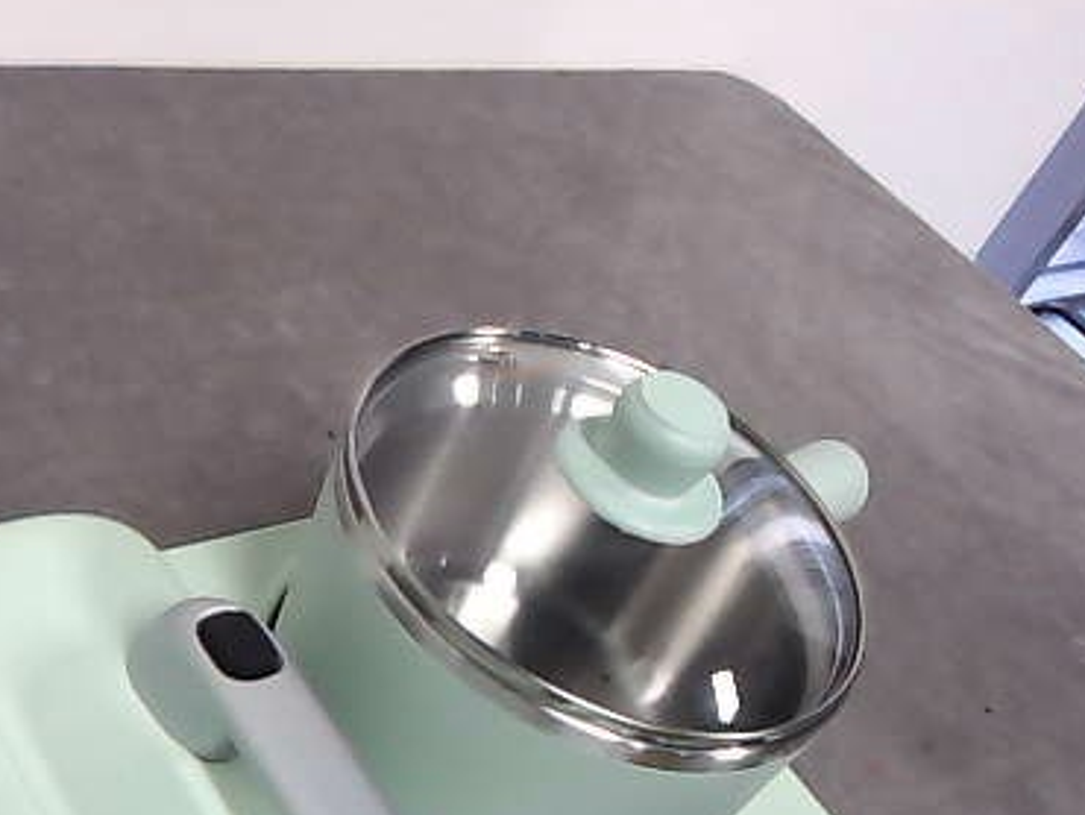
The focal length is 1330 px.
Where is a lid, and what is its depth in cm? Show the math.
Location: (579, 529)
Endpoints: (348, 437), (858, 653)
Apparent size = √((858 − 348)² + (653 − 437)²) = 554 px
Real size ≈ 15.2 cm
Distance from the camera = focal length × real size / apparent size = 1330 × 15.2 / 554 = 36.5 cm
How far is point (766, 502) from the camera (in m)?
0.41
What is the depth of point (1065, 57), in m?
1.32
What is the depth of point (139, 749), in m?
0.33
